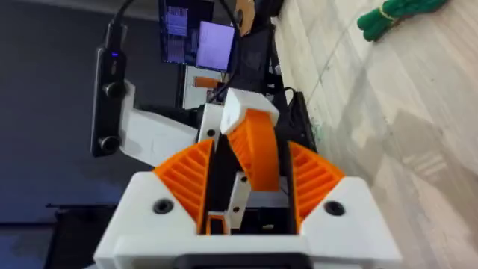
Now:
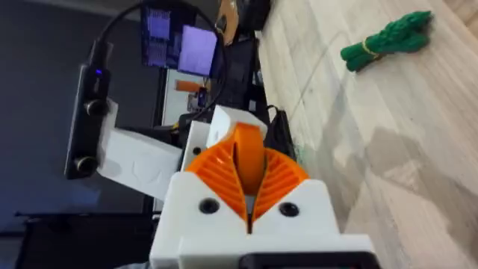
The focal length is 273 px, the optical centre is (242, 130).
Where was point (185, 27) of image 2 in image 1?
[202, 22]
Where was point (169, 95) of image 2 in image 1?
[188, 92]
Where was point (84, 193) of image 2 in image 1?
[108, 187]
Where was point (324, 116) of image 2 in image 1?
[342, 92]
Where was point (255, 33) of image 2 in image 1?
[271, 19]
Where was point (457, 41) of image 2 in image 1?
out of view
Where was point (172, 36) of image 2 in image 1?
[189, 33]
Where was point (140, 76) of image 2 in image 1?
[160, 74]
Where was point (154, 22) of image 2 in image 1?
[172, 19]
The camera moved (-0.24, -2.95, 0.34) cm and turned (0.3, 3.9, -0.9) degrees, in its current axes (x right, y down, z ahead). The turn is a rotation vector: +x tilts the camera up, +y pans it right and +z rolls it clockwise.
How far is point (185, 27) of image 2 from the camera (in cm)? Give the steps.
Match in image 1: (202, 22)
Lens distortion: small
Without the rotation = (202, 22) rotated by (-0.3, -3.9, 0.9) degrees = (185, 22)
Parallax in y = 22 - 27 = -5 px, too small to triangulate
Depth by eye ≈ 167.7 cm
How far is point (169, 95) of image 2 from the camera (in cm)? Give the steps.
Match in image 1: (188, 92)
Lens distortion: small
Without the rotation = (188, 92) rotated by (-0.3, -3.9, 0.9) degrees = (169, 92)
Parallax in y = 92 - 95 = -3 px, too small to triangulate
Depth by eye ≈ 237.1 cm
